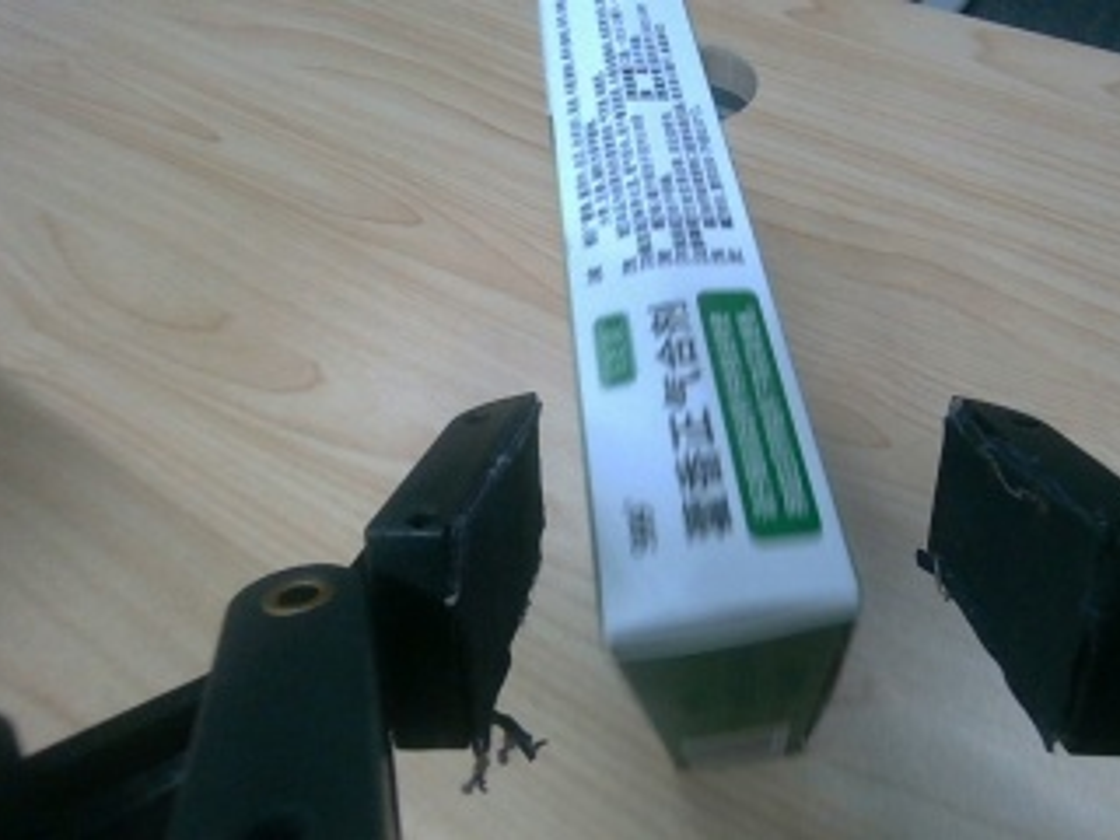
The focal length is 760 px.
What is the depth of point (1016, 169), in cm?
24.4
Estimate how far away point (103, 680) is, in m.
0.172
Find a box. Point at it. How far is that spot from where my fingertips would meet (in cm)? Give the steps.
Where the fingertips would meet: at (723, 463), depth ≈ 11.2 cm
Box: at (729, 593), depth ≈ 7.8 cm
Forward = object depth − fingertip depth = 7.8 − 11.2 = -3.4 cm
Right of the fingertips ≈ -0.2 cm
Down from the fingertips ≈ 1.1 cm
Straight-line distance = √(forward² + right² + down²) = √((-3.4)² + (-0.2)² + 1.1²) = 3.6 cm
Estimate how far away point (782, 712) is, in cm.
10.7
